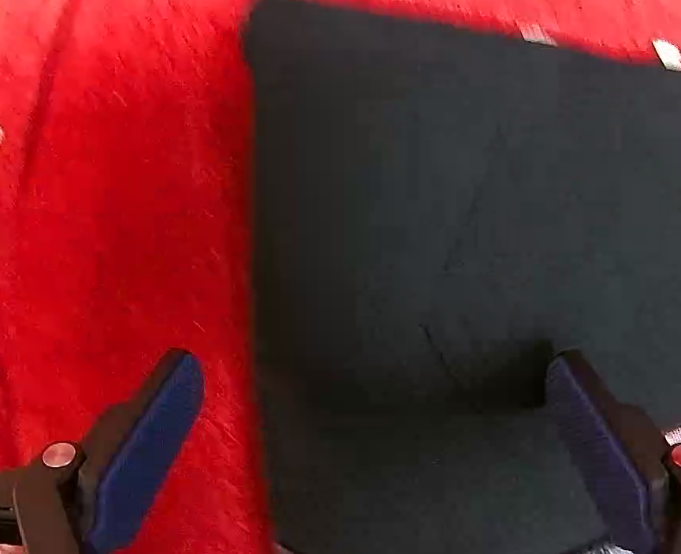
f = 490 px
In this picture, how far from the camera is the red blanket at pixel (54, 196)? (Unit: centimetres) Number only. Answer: 18.8
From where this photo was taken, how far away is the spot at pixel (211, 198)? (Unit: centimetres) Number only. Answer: 18.4
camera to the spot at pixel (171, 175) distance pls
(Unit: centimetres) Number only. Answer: 18.7
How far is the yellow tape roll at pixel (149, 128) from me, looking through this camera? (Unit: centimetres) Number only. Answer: Yellow tape roll not found
